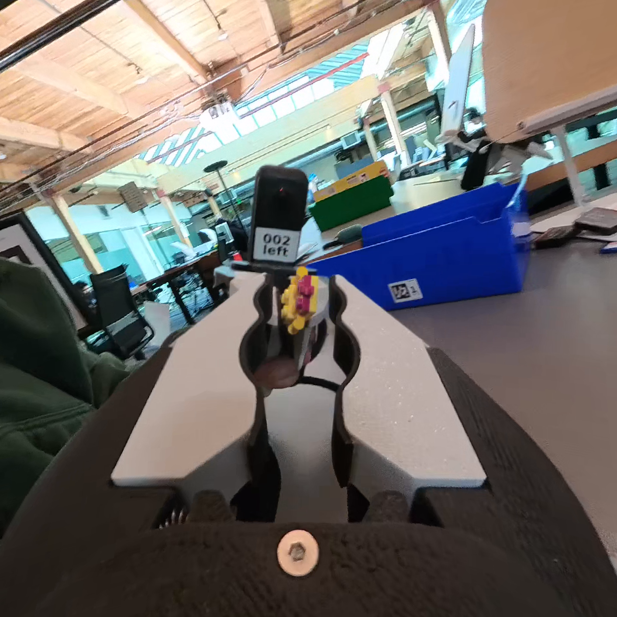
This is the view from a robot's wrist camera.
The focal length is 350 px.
<question>Guess how far point x=1, y=112 is from the lens. I need it in millimetres.</question>
<answer>4239</answer>
<question>Guess how far point x=310, y=489 is from the lens. I need it in millimetres.</question>
<answer>256</answer>
<question>Guess how far point x=354, y=184 is from the lens. I need it in millimetres.</question>
<answer>1196</answer>
<question>Guess how far point x=504, y=519 is from the lens. I need it in millimetres.</question>
<answer>58</answer>
<question>Guess how far point x=366, y=323 is from the lens. I need it in millimetres.</question>
<answer>105</answer>
<question>Guess how far point x=344, y=444 is from the lens. I need it in millimetres.</question>
<answer>72</answer>
<question>How far away does point x=609, y=117 sit from the point where this was shot? I need it in millimetres.</question>
<answer>2115</answer>
<question>Distance between point x=310, y=489 and point x=504, y=519 please
I need it in millimetres.</question>
<answer>223</answer>
